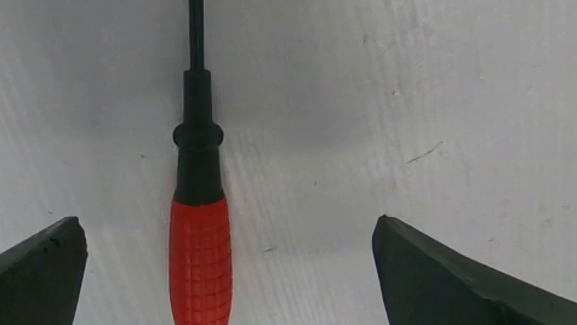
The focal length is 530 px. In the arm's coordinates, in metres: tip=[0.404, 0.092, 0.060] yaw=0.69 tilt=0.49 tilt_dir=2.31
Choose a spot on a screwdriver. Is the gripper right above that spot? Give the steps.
Screwdriver: at (200, 268)
Spot straight below the gripper: (235, 171)
Offset right in the picture ≈ -0.011 m
Offset up in the picture ≈ -0.030 m
Picture right, in the arm's axes = (cos(yaw), sin(yaw)) = (cos(0.69), sin(0.69)) = (0.771, 0.637)
Picture up, in the arm's axes = (-sin(yaw), cos(yaw)) = (-0.637, 0.771)
Move = offset right × picture right + offset up × picture up = -0.011 × (0.771, 0.637) + (-0.030) × (-0.637, 0.771) = (0.011, -0.030) m
Goal = tip + move = (0.404, 0.092) + (0.011, -0.030) = (0.415, 0.062) m
Length of the move = √(0.011² + (-0.030)²) = 0.032 m
Lined up (within 0.02 m)? 0.032 ≥ 0.02, so no
